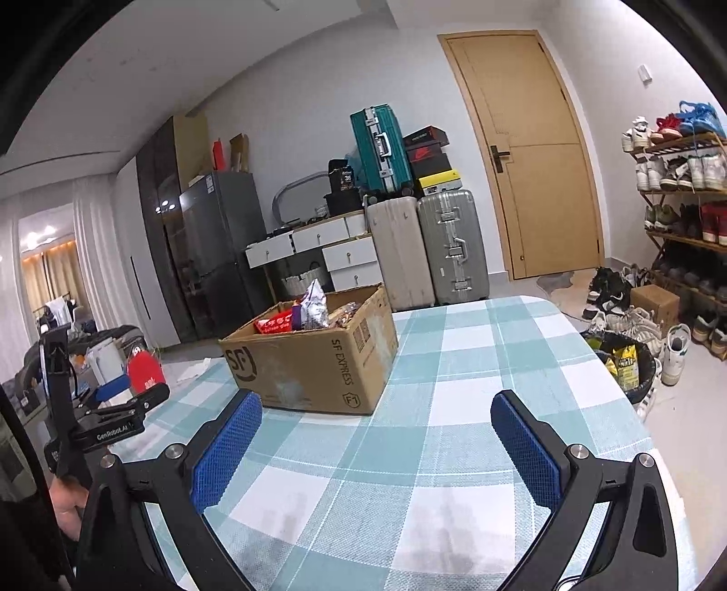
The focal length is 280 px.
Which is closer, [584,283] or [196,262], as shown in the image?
[584,283]

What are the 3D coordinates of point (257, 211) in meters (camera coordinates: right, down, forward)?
(-1.161, -1.021, 2.432)

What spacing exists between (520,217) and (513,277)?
521 millimetres

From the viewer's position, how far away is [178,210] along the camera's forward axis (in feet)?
7.180

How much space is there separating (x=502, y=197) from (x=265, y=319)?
7.255 feet

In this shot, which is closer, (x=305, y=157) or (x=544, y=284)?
(x=544, y=284)

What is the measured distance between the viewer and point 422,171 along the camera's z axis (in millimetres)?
1839

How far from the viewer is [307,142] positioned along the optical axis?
7.118ft

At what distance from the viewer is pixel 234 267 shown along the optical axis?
2223 mm

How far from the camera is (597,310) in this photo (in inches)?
46.58

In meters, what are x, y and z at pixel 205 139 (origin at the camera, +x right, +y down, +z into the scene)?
(-1.929, -1.989, 2.258)

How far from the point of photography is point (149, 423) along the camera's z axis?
0.378 metres

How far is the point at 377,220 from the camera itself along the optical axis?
190.1cm

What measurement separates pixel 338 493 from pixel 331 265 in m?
1.986

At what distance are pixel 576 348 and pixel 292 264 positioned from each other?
2.296 meters

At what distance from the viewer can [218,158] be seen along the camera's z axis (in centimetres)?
212.3

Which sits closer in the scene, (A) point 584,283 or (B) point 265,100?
(A) point 584,283
